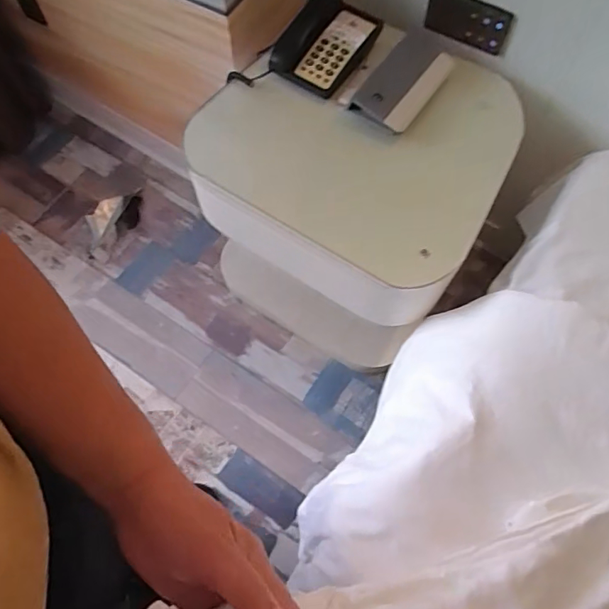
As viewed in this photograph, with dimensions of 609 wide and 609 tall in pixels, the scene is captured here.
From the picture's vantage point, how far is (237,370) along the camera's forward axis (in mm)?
1350

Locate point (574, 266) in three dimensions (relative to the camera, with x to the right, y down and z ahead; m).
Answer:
(0.471, -0.066, 0.866)

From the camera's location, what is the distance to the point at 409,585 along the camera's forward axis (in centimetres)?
59.1

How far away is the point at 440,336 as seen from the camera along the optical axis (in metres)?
0.897

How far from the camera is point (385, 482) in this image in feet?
2.305

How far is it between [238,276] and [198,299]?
0.137 meters

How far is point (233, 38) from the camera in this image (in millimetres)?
1017

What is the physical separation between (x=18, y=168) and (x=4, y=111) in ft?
0.582

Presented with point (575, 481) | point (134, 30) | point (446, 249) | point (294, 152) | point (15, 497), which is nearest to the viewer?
point (15, 497)

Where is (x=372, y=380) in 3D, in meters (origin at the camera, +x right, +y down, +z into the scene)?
(0.182, 0.202, 1.323)

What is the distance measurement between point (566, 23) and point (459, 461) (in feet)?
2.903

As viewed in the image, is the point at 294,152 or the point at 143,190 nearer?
the point at 294,152

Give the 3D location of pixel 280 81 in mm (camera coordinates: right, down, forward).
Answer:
(-50, -457, 1012)

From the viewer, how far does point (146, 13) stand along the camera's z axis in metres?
1.135

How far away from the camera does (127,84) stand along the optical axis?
1443 millimetres

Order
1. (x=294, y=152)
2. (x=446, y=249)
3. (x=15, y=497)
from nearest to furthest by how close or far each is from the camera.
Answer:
1. (x=15, y=497)
2. (x=446, y=249)
3. (x=294, y=152)

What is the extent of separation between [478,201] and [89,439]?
772mm

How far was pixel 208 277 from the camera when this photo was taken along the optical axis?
1464 millimetres

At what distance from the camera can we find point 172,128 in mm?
1484

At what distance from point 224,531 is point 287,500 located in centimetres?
95.5

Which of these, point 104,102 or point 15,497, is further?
point 104,102

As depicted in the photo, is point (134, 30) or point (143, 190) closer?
point (134, 30)

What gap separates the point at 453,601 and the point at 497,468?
18.9cm
